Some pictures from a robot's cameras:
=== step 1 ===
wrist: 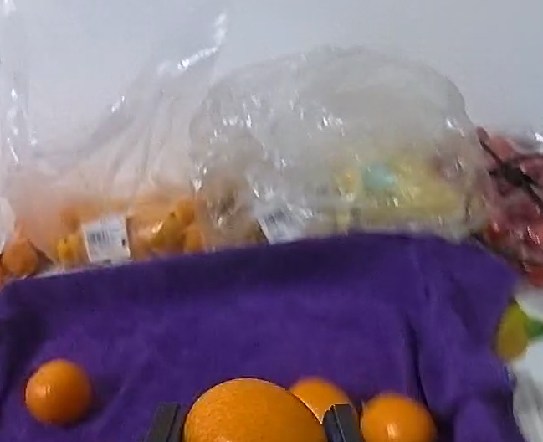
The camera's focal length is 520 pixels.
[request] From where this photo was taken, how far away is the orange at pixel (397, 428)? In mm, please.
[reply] 210 millimeters
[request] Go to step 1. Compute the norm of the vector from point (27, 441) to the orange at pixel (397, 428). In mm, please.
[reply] 221 millimeters
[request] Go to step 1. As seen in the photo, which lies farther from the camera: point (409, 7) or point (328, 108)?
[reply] point (409, 7)
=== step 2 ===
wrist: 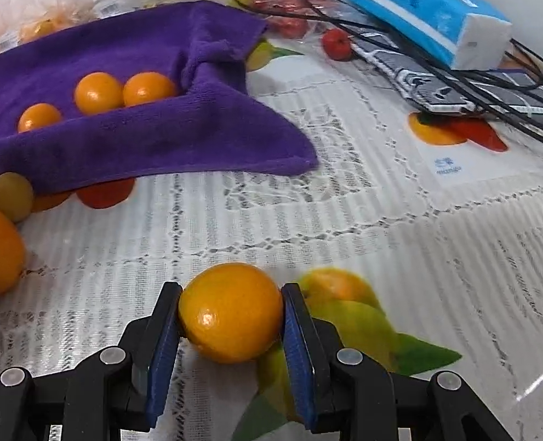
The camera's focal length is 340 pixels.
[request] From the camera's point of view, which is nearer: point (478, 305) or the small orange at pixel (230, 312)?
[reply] the small orange at pixel (230, 312)
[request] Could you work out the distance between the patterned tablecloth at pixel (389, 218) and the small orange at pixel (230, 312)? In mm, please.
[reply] 92 millimeters
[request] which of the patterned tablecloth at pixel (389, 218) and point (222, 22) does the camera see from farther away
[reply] point (222, 22)
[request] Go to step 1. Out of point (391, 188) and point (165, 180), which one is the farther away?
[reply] point (165, 180)
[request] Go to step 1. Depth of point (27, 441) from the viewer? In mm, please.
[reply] 272 millimeters
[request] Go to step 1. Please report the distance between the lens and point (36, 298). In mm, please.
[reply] 382 millimeters
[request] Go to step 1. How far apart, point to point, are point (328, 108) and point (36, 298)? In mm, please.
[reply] 280 millimeters
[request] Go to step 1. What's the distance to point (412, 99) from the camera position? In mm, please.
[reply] 260 millimeters
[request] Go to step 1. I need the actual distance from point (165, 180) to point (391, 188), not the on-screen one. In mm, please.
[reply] 195 millimeters
